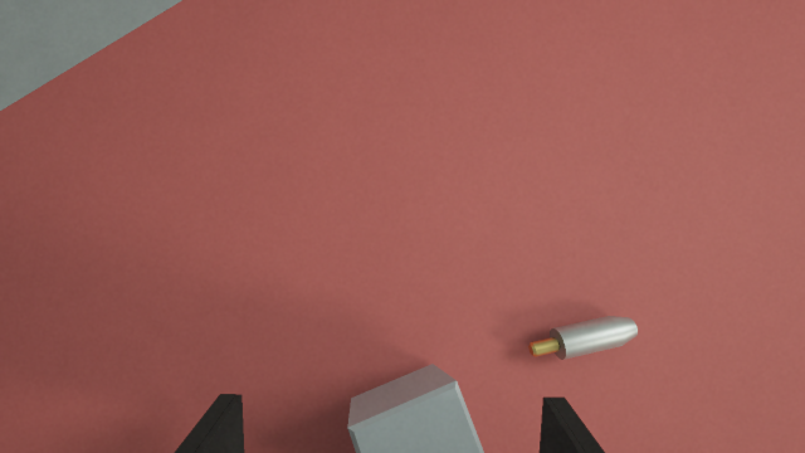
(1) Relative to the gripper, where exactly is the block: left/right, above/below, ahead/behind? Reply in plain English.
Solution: Approximately 6 mm to the right, 12 mm up and 14 mm back.
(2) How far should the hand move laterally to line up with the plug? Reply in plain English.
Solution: Something like 73 mm to the right.
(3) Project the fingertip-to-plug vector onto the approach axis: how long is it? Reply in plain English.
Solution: Close to 27 mm.
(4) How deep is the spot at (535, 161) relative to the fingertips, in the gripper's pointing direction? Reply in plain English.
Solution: Something like 63 mm.
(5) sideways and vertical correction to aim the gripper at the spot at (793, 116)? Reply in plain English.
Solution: Slide 194 mm to the right and 105 mm up.
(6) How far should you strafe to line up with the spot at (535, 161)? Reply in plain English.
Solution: 62 mm to the right, approximately.
